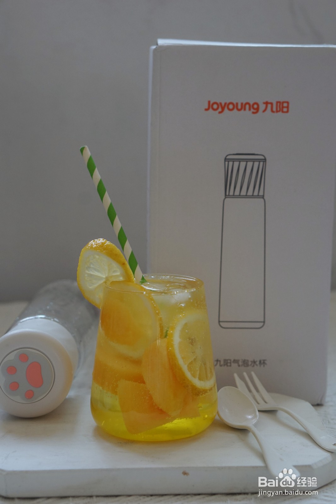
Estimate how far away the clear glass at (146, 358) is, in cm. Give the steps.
Endpoints: (153, 275), (153, 442)
Real size ≈ 12.2 cm
Size in pixels = 442 − 275 = 167 px
Focal length ≈ 1050 px
Depth = focal length × real size / size in pixels = 1050 × 12.2 / 167 = 76.7 cm
